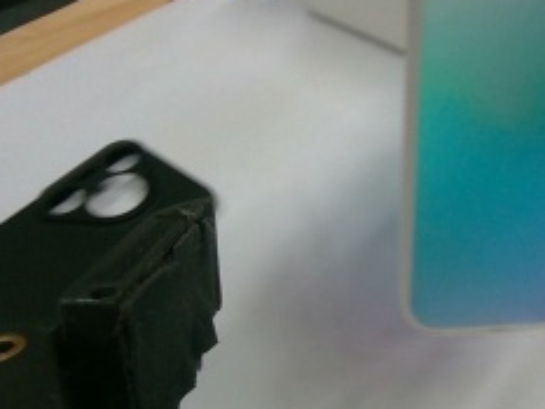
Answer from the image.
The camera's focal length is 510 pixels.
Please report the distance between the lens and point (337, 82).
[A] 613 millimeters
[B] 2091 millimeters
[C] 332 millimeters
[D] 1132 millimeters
[C] 332 millimeters
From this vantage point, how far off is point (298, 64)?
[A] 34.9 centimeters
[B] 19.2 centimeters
[A] 34.9 centimeters
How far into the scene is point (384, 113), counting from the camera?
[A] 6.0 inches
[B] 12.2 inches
[B] 12.2 inches
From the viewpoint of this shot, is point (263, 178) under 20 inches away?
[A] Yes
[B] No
[A] Yes
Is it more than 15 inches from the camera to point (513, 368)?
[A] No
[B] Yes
[A] No
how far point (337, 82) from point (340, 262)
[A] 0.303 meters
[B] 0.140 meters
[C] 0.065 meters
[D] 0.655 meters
[B] 0.140 meters
